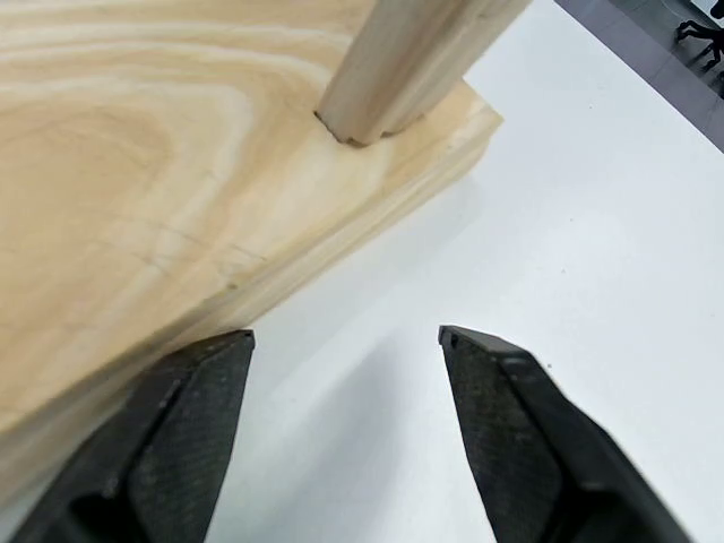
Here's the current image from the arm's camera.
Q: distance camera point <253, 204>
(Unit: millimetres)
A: Around 95 mm
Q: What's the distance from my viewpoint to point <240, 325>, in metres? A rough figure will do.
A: Around 0.11 m
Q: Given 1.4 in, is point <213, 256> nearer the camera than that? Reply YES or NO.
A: NO
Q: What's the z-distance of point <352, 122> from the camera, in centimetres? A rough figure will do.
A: Around 11 cm
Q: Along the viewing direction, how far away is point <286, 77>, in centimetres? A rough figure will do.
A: Around 12 cm
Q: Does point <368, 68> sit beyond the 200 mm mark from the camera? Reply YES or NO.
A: NO
